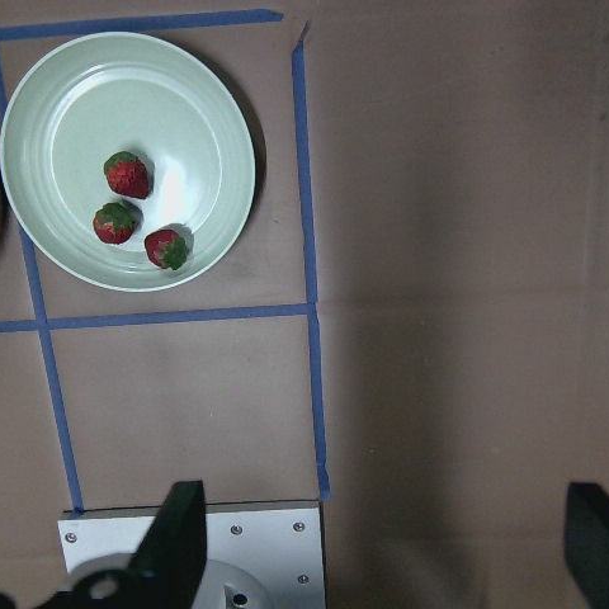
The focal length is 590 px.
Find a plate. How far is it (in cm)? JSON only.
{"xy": [111, 91], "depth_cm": 46.9}
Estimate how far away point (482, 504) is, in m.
0.57
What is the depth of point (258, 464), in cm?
55.7
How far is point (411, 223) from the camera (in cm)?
50.2
